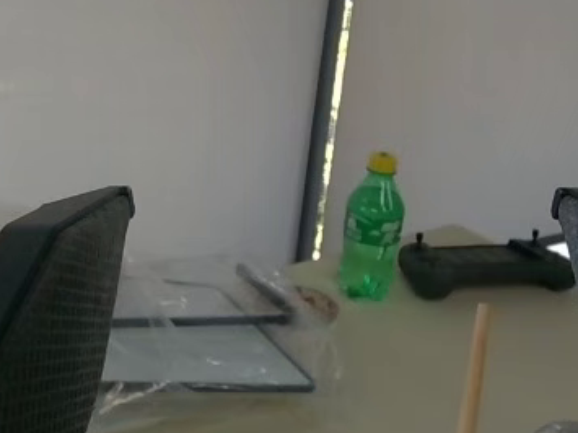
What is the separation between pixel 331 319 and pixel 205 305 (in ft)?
0.423

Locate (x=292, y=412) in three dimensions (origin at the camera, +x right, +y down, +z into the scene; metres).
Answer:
(0.002, 0.151, 0.510)

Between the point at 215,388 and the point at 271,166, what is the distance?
424mm

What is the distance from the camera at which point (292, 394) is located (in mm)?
522

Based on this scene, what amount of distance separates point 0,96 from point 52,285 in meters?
0.637

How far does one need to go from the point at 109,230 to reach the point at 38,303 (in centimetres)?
2.6

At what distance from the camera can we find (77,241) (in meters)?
0.080

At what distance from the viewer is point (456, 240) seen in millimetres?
941

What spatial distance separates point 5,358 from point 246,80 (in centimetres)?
76.7

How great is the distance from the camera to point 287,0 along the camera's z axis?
2.637ft

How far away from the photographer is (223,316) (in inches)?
22.90

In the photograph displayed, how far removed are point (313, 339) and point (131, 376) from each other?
19.5cm

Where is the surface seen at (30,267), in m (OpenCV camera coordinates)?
(-0.028, 0.005, 0.070)

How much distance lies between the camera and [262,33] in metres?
0.800

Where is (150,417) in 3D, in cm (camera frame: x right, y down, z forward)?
(-9.7, 13.9, 45.8)

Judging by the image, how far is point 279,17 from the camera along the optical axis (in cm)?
80.4

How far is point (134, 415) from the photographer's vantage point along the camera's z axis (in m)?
0.448

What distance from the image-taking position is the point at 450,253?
82.7 cm
